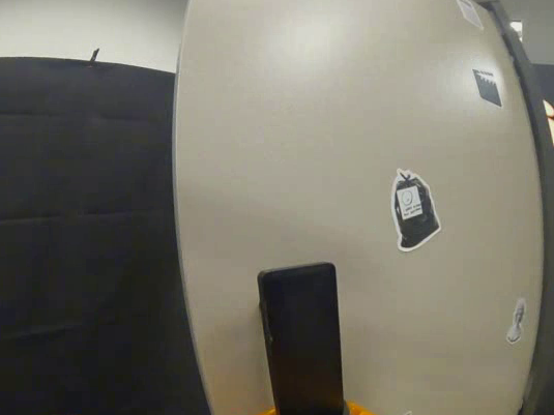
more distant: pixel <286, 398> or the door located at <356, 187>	door located at <356, 187>
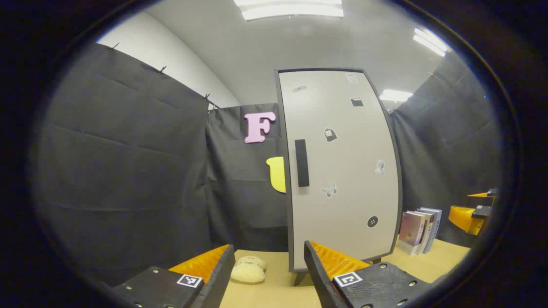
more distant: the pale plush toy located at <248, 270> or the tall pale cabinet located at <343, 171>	pale plush toy
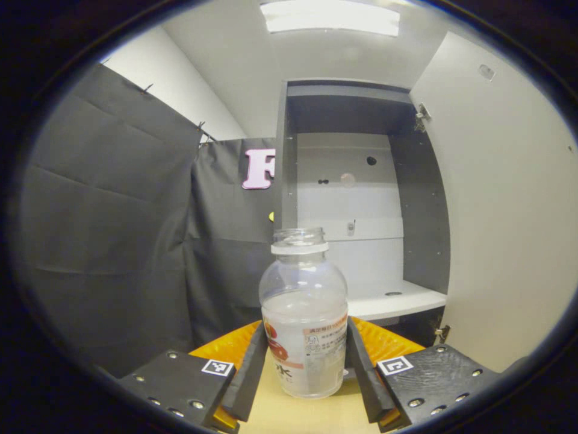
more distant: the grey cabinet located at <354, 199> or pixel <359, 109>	grey cabinet located at <354, 199>
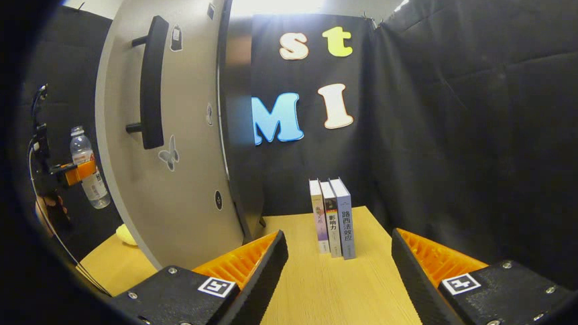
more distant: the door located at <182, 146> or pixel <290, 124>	pixel <290, 124>
